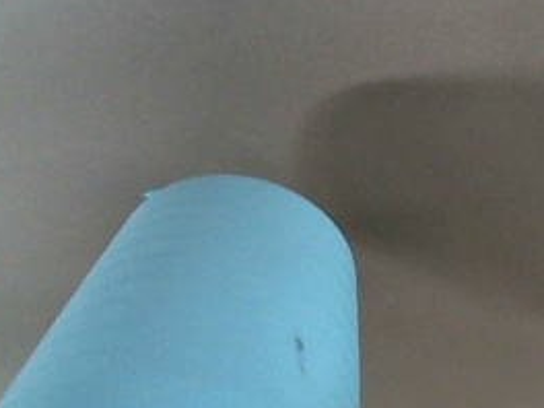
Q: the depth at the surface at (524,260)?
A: 23.8 cm.
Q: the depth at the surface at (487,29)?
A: 20.0 cm.
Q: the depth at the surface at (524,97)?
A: 20.7 cm.
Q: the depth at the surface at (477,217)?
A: 23.3 cm.
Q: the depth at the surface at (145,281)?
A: 15.9 cm.
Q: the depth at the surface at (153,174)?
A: 26.5 cm.
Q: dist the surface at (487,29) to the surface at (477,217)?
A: 6.0 cm.
